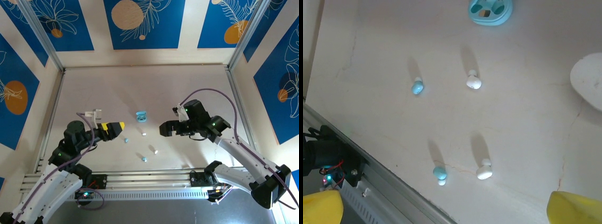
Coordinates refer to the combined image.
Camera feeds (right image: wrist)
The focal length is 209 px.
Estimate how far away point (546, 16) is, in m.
0.235
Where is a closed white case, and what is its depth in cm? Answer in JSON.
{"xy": [594, 87], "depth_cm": 18.6}
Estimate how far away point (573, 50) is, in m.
0.219
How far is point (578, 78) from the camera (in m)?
0.194
